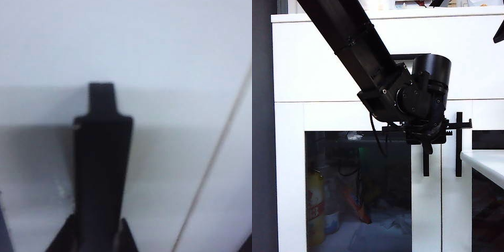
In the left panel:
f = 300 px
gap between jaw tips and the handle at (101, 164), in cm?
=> 2.6
